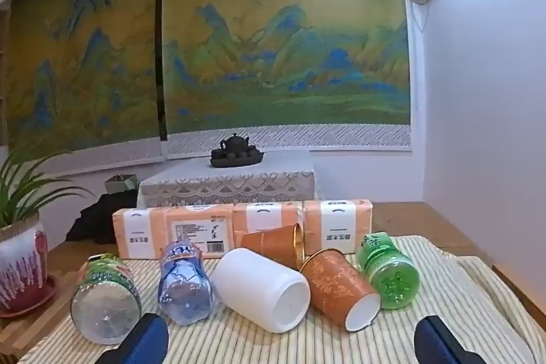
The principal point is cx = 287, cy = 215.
(1) Identify the green bottle and give its position relative to the camera as x, y, z in cm, using the axes x right, y down, z forward.
Solution: (11.7, 5.2, 35.8)
